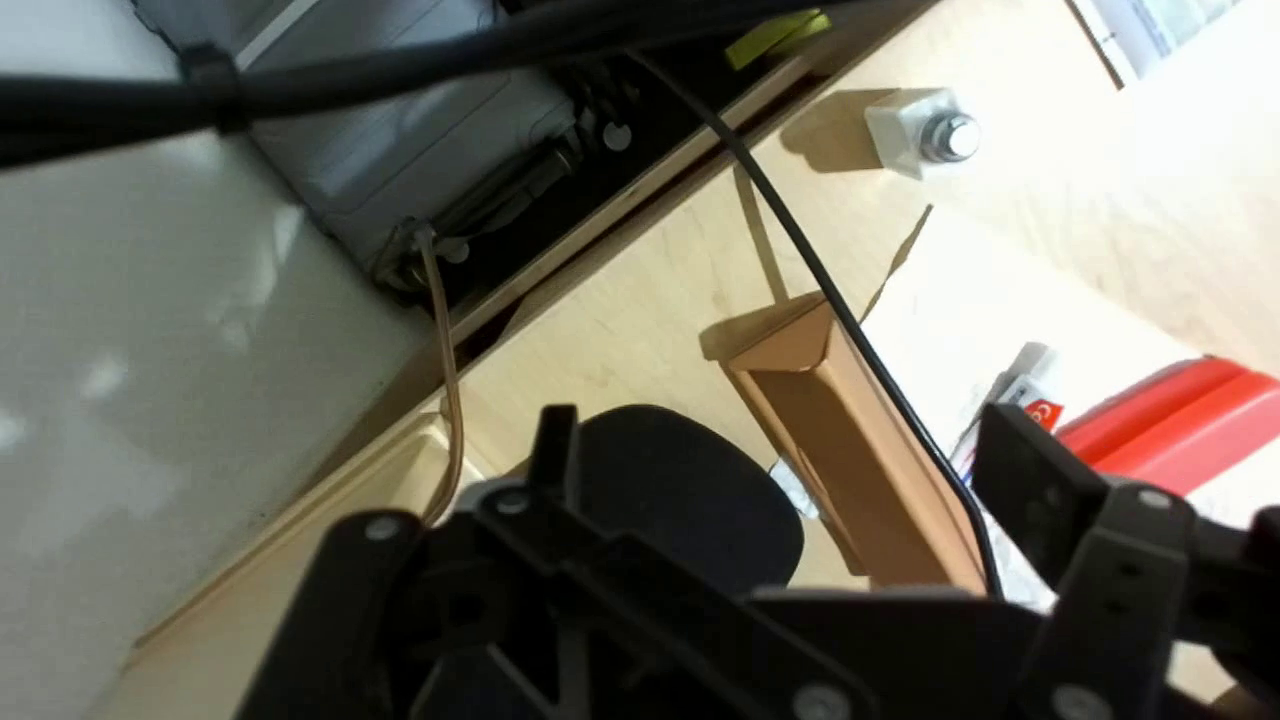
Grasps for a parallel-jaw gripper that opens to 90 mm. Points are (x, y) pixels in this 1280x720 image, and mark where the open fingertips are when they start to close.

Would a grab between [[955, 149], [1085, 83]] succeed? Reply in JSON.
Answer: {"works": false, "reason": "finger_hits_object"}

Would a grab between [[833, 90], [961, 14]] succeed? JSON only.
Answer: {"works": false, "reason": "misses"}

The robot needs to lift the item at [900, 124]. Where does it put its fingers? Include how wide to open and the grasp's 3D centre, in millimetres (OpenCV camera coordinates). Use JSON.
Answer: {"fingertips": [[873, 168], [992, 108]], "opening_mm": 50, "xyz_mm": [116, -90, 295]}

